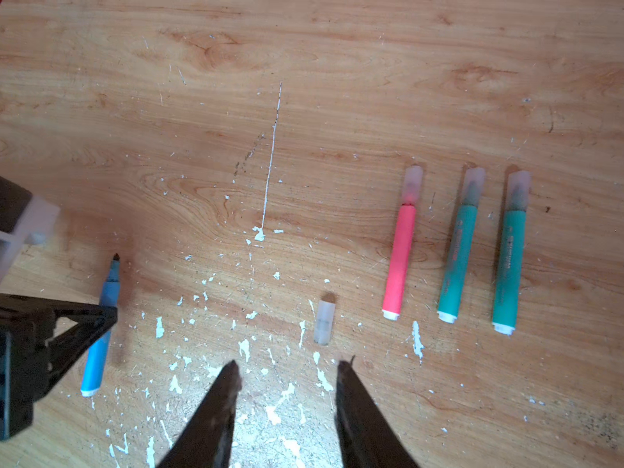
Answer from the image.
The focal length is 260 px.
- The blue pen at (452, 285) doesn't move. Which direction in the frame, up or down, does the red-pink pen at (413, 174) have to travel to reach it?
- Down
- Should the robot move its gripper left or right to get away from the translucent pen cap at (520, 179)?
- Left
- What lateral direction should the gripper take to retreat from the red-pink pen at (413, 174)?
- Left
- Is the gripper located right or left of the blue pen at (452, 285) in the camera view?
- Left
- Considering only the vertical axis of the image, is the translucent pen cap at (520, 179) down or up from the blue pen at (452, 285)?
- Up
